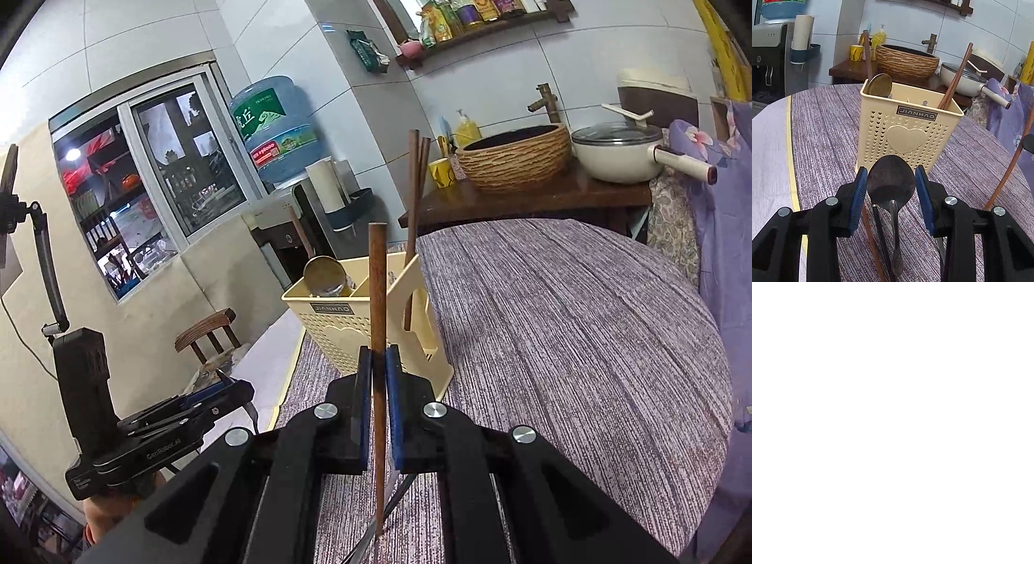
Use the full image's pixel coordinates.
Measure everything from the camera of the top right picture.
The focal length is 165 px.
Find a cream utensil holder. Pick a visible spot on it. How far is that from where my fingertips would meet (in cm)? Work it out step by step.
Where the fingertips would meet: pixel (891, 170), depth ≈ 13.1 cm
Cream utensil holder: pixel (907, 130), depth ≈ 22.1 cm
Forward = object depth − fingertip depth = 22.1 − 13.1 = 9.0 cm
Right of the fingertips ≈ 2.2 cm
Down from the fingertips ≈ -3.1 cm
Distance = √(forward² + right² + down²) = √(9.0² + 2.2² + (-3.1)²) = 9.8 cm
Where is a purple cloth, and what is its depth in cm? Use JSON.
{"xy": [826, 135], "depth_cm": 34.4}
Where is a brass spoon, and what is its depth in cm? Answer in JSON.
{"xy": [880, 86], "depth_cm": 23.8}
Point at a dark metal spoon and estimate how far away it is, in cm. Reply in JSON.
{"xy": [891, 181], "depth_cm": 11.0}
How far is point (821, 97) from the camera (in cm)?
49.5
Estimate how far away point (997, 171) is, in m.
0.358
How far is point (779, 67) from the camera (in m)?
0.586
